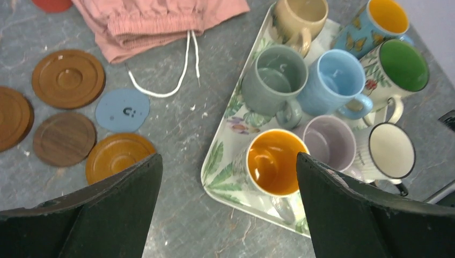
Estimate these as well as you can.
- How far past the fingertips, in the pointing direction, is the leaf-patterned tray located at (242,123)? Give it in cm.
= 20.0
- the lilac ceramic mug located at (326,134) less than 80 centimetres from the end effector fingertips
Reply YES or NO.
= YES
- The pink cloth located at (134,25) closer than 20 centimetres to the fingertips? Reply YES or NO.
= NO
- whats the distance to the blue coaster located at (122,110) from the gripper fingers
Give it in cm.
= 31.4
- How far left/right must the TCP travel to sit in line with the leaf-patterned tray located at (242,123)? Give it in cm. Count right as positive.
= +2.4
- From the tips of the fingers, how far is it to the ringed brown coaster located at (68,76)? Give it in cm.
= 38.2
